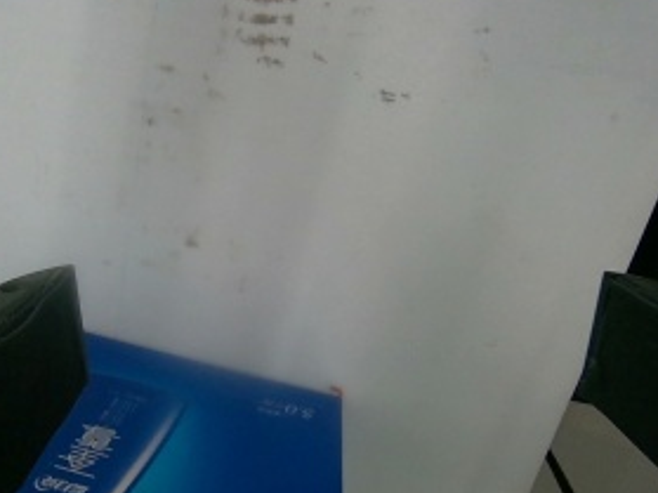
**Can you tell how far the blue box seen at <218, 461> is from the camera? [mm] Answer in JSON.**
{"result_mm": 249}

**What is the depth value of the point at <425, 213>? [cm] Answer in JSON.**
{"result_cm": 30.9}

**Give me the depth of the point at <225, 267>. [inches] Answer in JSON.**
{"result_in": 12.5}

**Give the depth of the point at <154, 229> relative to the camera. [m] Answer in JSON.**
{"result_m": 0.311}

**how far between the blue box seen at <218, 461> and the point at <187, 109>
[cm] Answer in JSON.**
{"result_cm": 19.3}

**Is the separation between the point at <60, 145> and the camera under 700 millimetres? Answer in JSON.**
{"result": true}

